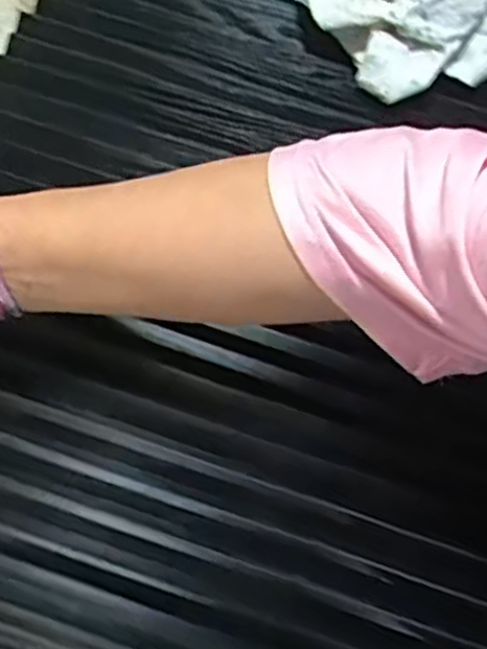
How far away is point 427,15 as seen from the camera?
53.7 cm

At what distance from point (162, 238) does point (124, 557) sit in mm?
165

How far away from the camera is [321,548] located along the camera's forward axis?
1.296 feet

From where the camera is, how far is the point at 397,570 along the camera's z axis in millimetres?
397

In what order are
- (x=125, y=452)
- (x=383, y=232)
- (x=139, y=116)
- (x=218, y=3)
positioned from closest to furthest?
(x=383, y=232) → (x=125, y=452) → (x=139, y=116) → (x=218, y=3)

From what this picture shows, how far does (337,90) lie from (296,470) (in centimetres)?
29.6

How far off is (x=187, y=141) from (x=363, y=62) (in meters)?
0.139

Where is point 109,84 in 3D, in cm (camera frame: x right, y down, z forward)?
(-9.5, -16.9, 52.1)

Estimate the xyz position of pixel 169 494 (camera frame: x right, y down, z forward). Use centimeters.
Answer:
(-4.0, 9.1, 39.2)

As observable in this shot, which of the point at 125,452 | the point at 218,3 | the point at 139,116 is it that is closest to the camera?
the point at 125,452

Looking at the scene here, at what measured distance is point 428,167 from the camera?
32.2cm

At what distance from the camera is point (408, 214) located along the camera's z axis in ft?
1.029

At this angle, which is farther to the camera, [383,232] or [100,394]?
[100,394]

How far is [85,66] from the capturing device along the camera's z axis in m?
0.526

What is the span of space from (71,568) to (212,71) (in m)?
0.367

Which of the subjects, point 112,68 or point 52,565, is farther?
point 112,68

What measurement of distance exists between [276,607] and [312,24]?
41.0 centimetres

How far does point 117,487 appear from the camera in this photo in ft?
1.276

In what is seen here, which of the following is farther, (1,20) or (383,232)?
(1,20)

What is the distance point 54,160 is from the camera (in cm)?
48.6

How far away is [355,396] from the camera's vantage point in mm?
443

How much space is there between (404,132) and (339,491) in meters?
0.191

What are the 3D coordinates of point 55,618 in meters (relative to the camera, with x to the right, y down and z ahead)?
(-0.092, 0.144, 0.354)
